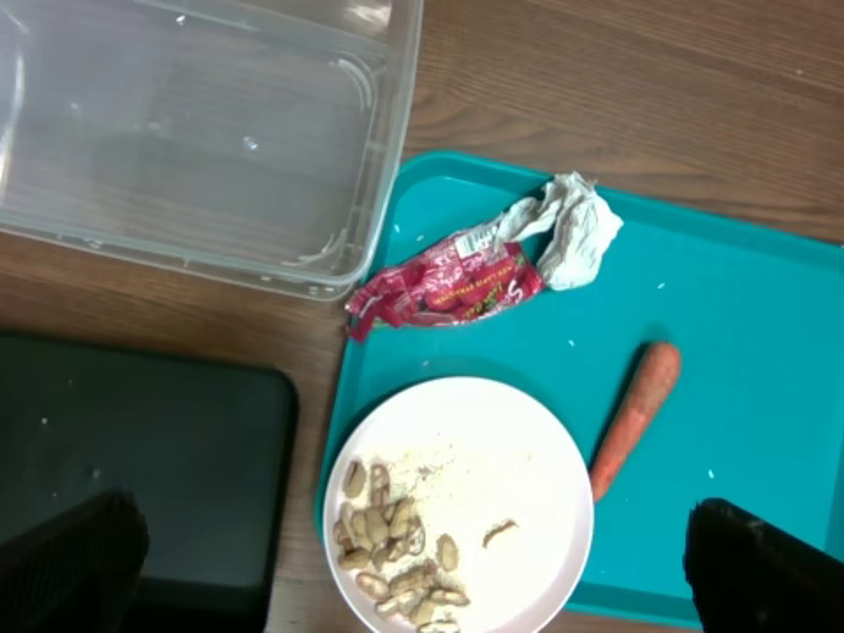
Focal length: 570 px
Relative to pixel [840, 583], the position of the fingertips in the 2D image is higher.
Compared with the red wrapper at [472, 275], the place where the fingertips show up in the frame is lower.
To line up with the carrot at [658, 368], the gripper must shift right.
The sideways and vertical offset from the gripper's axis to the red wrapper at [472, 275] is 3.8 cm to the right and 7.5 cm down.
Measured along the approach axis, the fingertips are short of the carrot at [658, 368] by 27.7 cm.
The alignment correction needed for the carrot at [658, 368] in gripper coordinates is 17.2 cm to the right and 13.7 cm down.
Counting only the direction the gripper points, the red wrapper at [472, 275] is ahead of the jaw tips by 29.8 cm.
